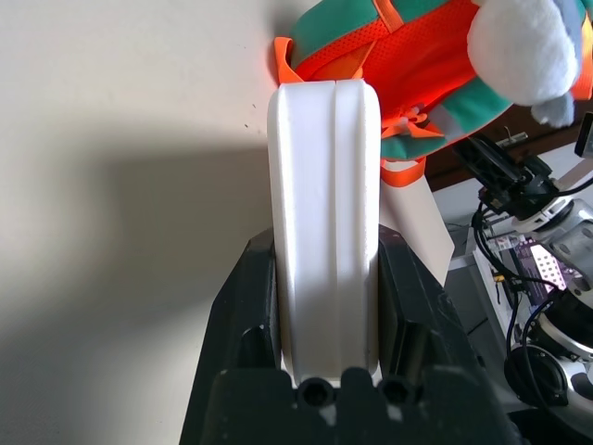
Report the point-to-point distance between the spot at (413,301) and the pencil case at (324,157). 1.6 inches
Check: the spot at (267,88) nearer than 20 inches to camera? Yes
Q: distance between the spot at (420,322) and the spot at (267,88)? 10.4 inches
